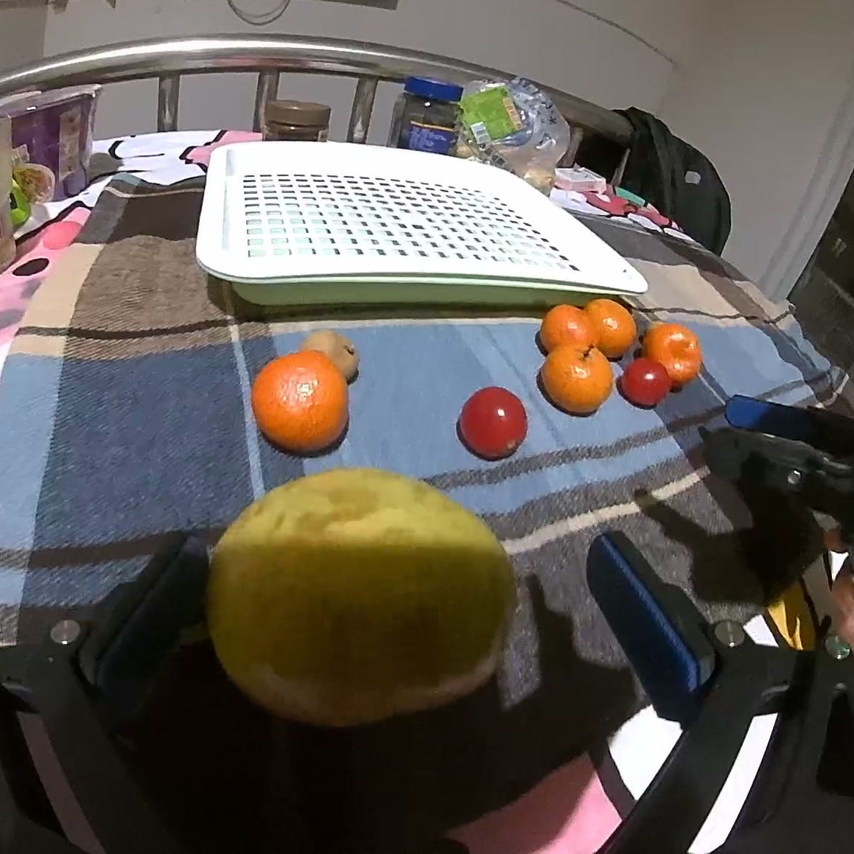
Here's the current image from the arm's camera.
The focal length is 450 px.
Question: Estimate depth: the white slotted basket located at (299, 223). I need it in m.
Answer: It's roughly 0.298 m from the lens.

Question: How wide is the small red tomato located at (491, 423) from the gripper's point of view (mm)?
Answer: 28 mm

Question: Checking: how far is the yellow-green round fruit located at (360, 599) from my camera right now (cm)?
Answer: It's about 8.3 cm away.

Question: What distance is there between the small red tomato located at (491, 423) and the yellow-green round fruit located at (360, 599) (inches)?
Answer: roughly 4.5 in

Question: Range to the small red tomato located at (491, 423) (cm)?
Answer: That's 18.3 cm.

